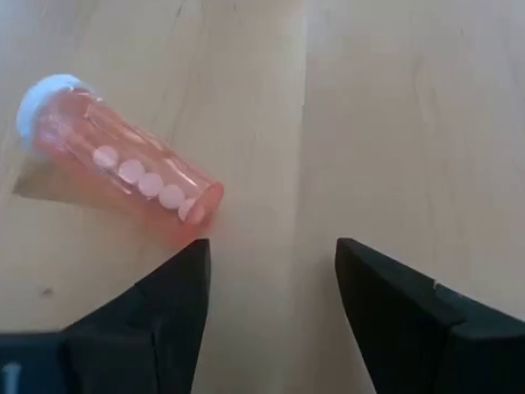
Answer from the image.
- Suppose the white cap at pixel column 57, row 82 was the goal and the gripper had been traveling to the right as the camera sees it. Has it overshot or stopped short?
a. overshot b. stopped short
- a. overshot
- If your eyes travel down the frame, which of the white cap at pixel column 57, row 82 or the pink bottle at pixel column 113, row 157 is the final one they meet?
a. the pink bottle b. the white cap
- a. the pink bottle
- Sliding a ruler held flat across the picture from its bottom edge upward, which of the white cap at pixel column 57, row 82 or the pink bottle at pixel column 113, row 157 does the ruler reach first?
a. the white cap b. the pink bottle
- b. the pink bottle
